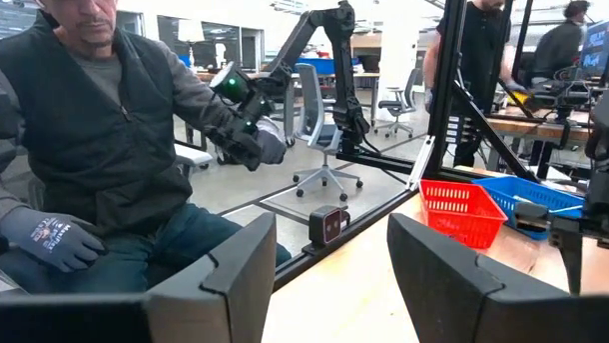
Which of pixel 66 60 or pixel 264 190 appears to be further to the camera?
pixel 264 190

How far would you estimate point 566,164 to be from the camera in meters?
2.809

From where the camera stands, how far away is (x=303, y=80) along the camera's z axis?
2.661 meters

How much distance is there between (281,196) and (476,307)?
284.1 centimetres

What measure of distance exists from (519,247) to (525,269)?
0.211ft

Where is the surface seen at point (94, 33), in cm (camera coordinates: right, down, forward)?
(-42.1, -27.6, 64.5)

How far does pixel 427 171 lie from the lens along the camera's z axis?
30.04 inches

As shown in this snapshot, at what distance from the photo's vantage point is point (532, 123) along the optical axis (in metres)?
1.625

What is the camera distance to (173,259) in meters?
0.905

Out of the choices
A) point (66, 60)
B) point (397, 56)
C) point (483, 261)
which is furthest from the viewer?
point (397, 56)

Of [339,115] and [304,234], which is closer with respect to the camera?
[339,115]

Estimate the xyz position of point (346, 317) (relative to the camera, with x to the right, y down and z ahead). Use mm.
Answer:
(46, 156, 345)

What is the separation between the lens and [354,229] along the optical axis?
0.529 meters

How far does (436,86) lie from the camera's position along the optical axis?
2.390 ft

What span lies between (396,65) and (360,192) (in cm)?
292.2

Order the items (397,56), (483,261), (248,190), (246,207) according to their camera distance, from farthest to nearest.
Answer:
(397,56) > (248,190) > (246,207) > (483,261)

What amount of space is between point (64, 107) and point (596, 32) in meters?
3.408

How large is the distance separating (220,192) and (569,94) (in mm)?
2540

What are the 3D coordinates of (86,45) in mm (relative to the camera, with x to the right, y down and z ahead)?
(-450, -260, 664)

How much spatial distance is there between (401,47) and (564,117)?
3756 mm

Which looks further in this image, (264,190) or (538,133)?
(264,190)

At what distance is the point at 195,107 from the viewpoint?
33.01 inches

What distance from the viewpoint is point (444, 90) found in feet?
2.361
